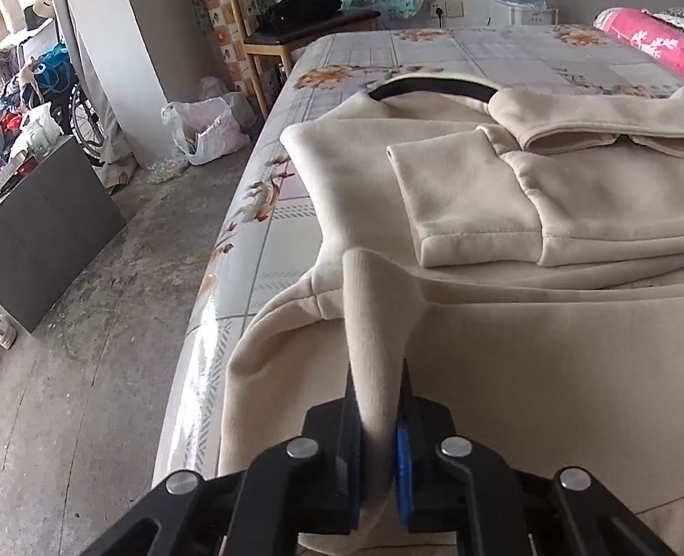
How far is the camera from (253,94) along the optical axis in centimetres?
156.8

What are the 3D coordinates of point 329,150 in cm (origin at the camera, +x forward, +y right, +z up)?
(26.1, -1.0, 9.0)

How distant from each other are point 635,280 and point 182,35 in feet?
5.969

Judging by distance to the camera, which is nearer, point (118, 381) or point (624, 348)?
point (624, 348)

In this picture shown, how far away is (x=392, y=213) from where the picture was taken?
21.0 cm

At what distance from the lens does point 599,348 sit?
0.127 metres

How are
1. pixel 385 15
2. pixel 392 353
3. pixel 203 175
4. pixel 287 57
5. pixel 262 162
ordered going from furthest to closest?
1. pixel 385 15
2. pixel 203 175
3. pixel 287 57
4. pixel 262 162
5. pixel 392 353

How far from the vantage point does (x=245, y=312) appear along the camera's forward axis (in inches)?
7.97

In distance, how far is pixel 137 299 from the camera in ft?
3.161

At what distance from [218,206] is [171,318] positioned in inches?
17.15

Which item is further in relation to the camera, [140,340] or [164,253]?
[164,253]

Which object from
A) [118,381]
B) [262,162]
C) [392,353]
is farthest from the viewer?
[118,381]

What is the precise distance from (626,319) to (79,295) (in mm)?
1335

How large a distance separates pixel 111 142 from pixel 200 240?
2.750 ft

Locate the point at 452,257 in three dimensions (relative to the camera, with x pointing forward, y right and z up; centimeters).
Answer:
(17.7, 5.3, 1.0)

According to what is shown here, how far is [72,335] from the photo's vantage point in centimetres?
92.3

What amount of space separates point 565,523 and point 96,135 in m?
2.109

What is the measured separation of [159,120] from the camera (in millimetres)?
1369

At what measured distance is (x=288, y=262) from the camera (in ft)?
0.722

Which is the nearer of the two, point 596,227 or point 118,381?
point 596,227

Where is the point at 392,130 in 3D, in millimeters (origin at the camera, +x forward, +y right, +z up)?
(271, 37, 110)

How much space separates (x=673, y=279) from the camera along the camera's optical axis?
15.0 cm

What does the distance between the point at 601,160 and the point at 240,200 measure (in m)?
0.274
